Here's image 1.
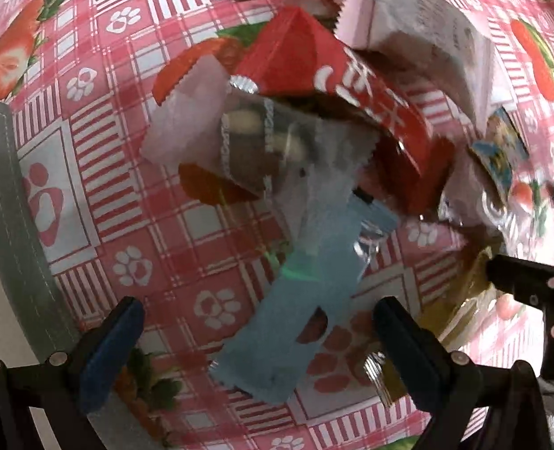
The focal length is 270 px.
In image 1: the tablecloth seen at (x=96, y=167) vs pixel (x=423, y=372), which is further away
tablecloth seen at (x=96, y=167)

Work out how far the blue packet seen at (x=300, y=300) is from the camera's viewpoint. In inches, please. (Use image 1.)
3.8

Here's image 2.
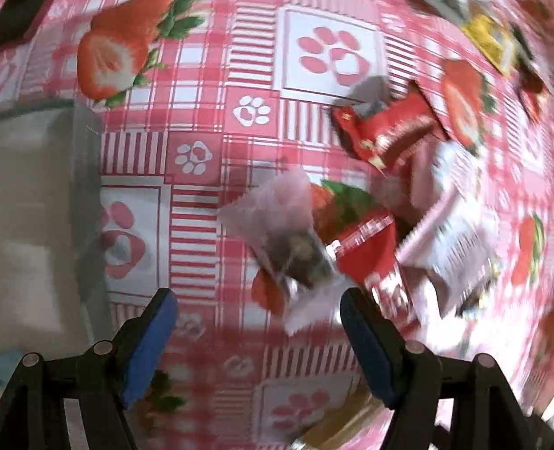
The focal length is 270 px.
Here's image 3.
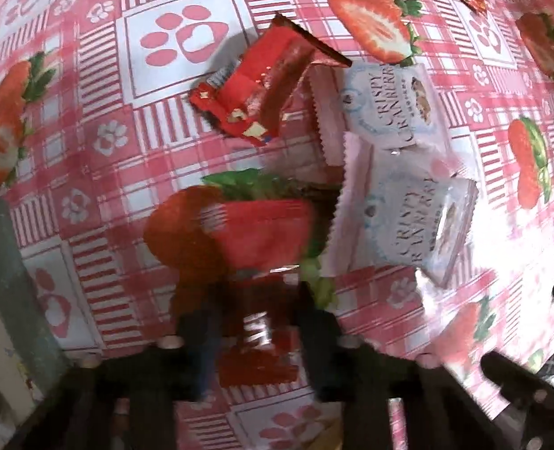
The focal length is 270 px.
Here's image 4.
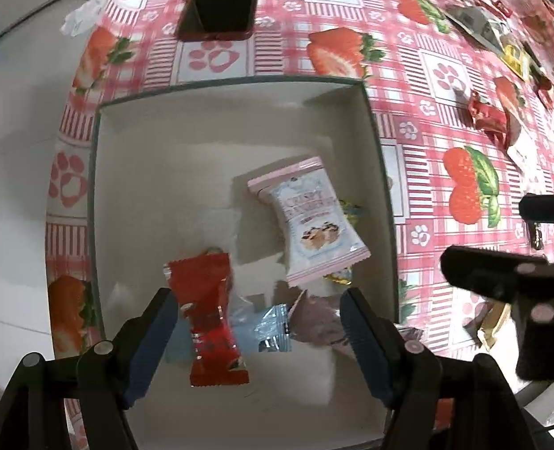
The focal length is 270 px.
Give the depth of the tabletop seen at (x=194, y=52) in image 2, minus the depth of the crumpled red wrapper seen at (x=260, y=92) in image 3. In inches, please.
0.8

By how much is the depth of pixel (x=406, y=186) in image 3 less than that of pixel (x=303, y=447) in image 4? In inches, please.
2.6

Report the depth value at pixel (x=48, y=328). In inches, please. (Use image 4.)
5.1

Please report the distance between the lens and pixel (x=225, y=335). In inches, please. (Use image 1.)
4.0

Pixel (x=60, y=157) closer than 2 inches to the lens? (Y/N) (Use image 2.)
N

